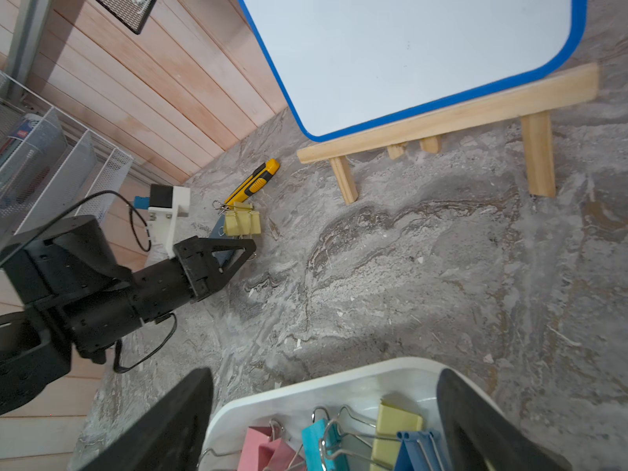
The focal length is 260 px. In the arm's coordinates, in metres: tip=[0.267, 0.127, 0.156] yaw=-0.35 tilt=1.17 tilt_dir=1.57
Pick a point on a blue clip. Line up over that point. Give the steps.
Blue clip: at (418, 444)
Going straight down, the gripper lands at: (450, 402)
Offset right in the image ≈ -0.011 m
Offset up in the image ≈ -0.021 m
Image right, in the arm's axes = (cos(yaw), sin(yaw)) = (cos(-0.35), sin(-0.35)) = (0.939, -0.343)
Image up, in the arm's axes = (-sin(yaw), cos(yaw)) = (0.343, 0.939)
Move = offset right × image right + offset up × image up = -0.011 × (0.939, -0.343) + (-0.021) × (0.343, 0.939) = (-0.018, -0.016) m
Target = tip + move = (0.267, 0.127) + (-0.018, -0.016) = (0.249, 0.111) m
Distance to move = √((-0.018)² + (-0.016)²) = 0.024 m
Already lined up (within 0.02 m)? 0.024 ≥ 0.02, so no
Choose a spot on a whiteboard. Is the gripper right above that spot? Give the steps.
Whiteboard: at (369, 62)
Going straight down, the gripper lands at: (450, 402)
Offset right in the image ≈ 0.028 m (measured parallel to the ground, though from here the point appears left of the landing spot)
Offset up in the image ≈ 0.205 m
Image right, in the arm's axes = (cos(yaw), sin(yaw)) = (cos(-0.35), sin(-0.35)) = (0.939, -0.343)
Image up, in the arm's axes = (-sin(yaw), cos(yaw)) = (0.343, 0.939)
Move = offset right × image right + offset up × image up = 0.028 × (0.939, -0.343) + 0.205 × (0.343, 0.939) = (0.097, 0.183) m
Target = tip + move = (0.267, 0.127) + (0.097, 0.183) = (0.364, 0.310) m
Distance to move = √(0.097² + 0.183²) = 0.207 m
Lined up (within 0.02 m)? 0.207 ≥ 0.02, so no
